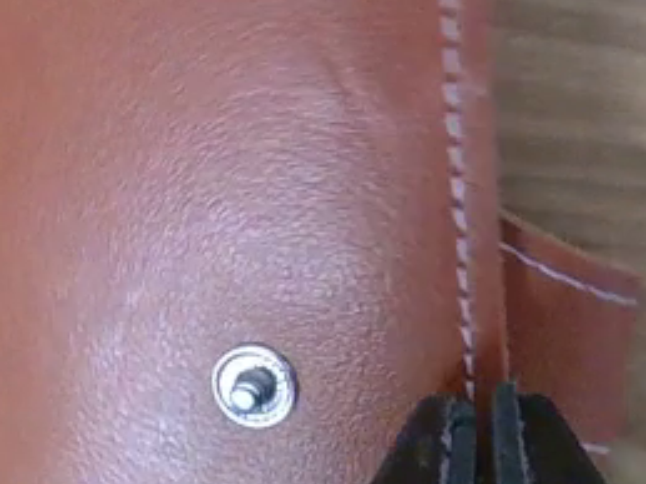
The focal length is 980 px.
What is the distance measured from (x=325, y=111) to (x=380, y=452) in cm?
3.4

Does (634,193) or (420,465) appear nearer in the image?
(420,465)

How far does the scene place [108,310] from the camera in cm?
10.8

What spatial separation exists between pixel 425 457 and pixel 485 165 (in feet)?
0.090

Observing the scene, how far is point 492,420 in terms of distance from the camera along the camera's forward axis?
88 mm

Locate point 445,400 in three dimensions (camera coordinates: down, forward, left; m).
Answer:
(0.014, 0.092, -0.011)

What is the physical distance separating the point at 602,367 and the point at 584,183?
0.068 ft

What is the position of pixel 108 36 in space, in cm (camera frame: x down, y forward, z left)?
(-2.1, 10.0, 2.1)

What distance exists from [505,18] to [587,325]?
35mm

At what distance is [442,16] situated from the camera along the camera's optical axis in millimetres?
88

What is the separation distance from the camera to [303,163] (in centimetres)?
9.5

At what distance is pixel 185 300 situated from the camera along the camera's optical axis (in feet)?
0.340

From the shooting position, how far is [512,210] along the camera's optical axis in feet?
0.360

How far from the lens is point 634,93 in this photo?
0.102 meters

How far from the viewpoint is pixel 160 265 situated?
10.4 cm

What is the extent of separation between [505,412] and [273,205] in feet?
0.097

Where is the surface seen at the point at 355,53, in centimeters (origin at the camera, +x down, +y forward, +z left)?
(-1.8, 9.1, -0.3)

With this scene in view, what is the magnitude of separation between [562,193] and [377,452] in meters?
0.034

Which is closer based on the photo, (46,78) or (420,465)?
(420,465)

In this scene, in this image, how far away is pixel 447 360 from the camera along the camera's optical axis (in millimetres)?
95
